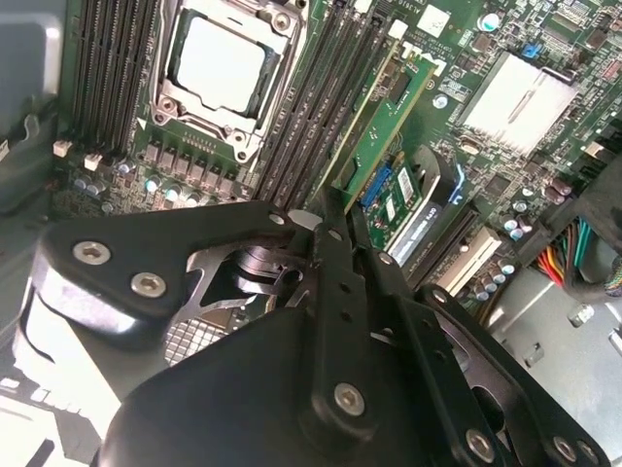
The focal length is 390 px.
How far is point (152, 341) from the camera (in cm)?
7.3
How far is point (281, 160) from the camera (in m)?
0.248
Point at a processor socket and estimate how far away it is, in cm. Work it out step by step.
Pixel: (234, 49)
Edges: (169, 41), (286, 90)
Apparent span = √((286 - 169)² + (90 - 41)²) = 127 px
Physical span ≈ 7.0 cm
Depth = focal length × physical span / apparent span = 390 × 7.0 / 127 = 21.5 cm
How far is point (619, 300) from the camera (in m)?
0.198
